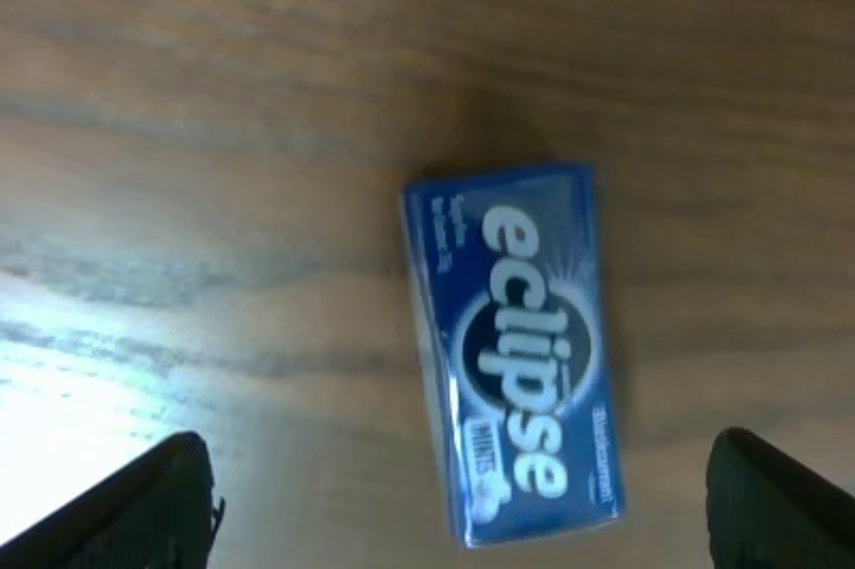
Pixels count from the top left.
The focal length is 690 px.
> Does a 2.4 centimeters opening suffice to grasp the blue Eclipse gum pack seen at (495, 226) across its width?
No
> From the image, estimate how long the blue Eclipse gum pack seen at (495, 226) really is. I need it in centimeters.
7.7 centimeters
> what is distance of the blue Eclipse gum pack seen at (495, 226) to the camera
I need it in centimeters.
13.7 centimeters
